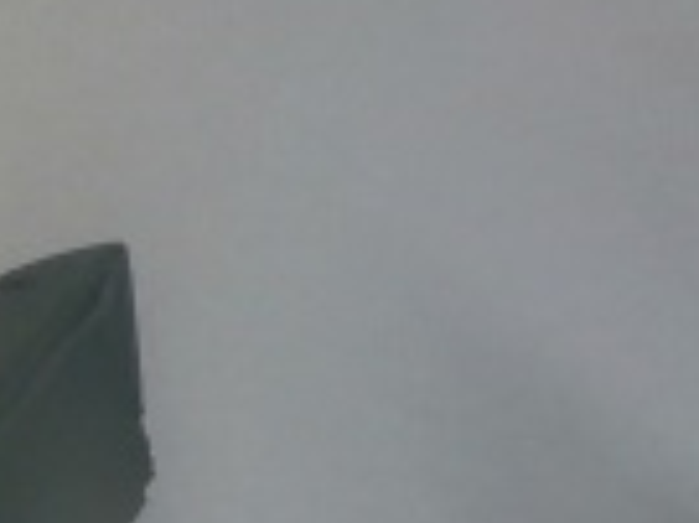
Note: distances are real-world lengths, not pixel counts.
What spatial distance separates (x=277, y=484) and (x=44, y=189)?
0.071 meters

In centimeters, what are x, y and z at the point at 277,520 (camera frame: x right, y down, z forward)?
(-0.9, 3.5, 15.7)

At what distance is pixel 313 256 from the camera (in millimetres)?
180

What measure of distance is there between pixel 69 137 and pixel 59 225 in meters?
0.019

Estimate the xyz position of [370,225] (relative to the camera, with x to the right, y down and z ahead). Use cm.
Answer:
(0.4, -0.6, 18.1)

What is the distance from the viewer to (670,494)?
14.8cm

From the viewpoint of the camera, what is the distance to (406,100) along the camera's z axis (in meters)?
0.194

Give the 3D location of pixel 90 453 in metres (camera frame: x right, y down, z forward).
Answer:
(-0.019, 0.014, 0.088)

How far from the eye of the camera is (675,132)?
18.0 cm

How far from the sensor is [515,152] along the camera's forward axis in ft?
0.602

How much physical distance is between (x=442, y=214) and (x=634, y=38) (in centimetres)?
4.8

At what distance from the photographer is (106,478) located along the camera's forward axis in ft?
0.300

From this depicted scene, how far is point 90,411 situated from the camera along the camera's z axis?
8.8 centimetres

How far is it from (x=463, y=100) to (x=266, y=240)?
0.041m

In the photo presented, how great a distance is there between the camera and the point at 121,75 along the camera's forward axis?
0.209m

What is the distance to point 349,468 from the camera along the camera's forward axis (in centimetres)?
15.9

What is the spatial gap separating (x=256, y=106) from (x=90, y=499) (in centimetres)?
12.0
